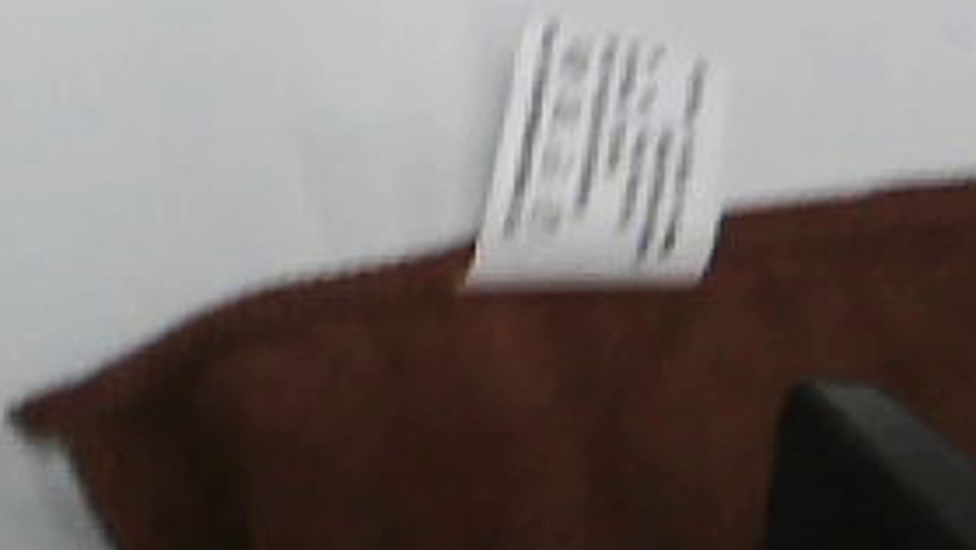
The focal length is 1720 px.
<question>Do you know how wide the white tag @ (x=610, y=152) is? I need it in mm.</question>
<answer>26</answer>
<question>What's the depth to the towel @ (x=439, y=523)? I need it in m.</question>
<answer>0.19</answer>
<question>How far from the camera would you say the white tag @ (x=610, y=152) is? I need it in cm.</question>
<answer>20</answer>
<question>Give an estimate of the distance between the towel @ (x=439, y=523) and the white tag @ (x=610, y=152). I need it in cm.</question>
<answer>5</answer>
